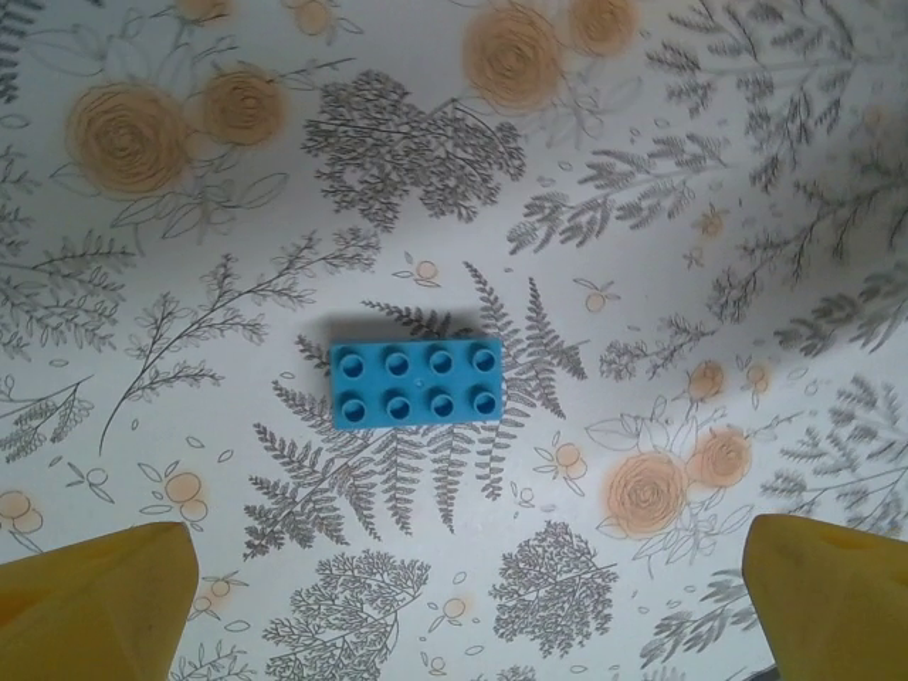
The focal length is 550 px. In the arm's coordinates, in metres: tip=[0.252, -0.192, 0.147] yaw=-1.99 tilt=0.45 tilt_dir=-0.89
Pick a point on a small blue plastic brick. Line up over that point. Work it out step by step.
Small blue plastic brick: pixel (412, 382)
Where the gripper would land: (402, 420)
Error right in the picture ≈ 0.004 m
Error up in the picture ≈ 0.014 m
Picture right, in the arm's axes = (cos(yaw), sin(yaw)) = (cos(-1.99), sin(-1.99)) = (-0.407, -0.913)
Picture up, in the arm's axes = (-sin(yaw), cos(yaw)) = (0.913, -0.407)
Move = error right × picture right + error up × picture up = 0.004 × (-0.407, -0.913) + 0.014 × (0.913, -0.407) = (0.011, -0.009) m
Goal = tip + move = (0.252, -0.192) + (0.011, -0.009) = (0.263, -0.201) m
Length of the move = √(0.011² + (-0.009)²) = 0.014 m
Lined up to begin with (within 0.02 m)? 0.014 < 0.02, so yes
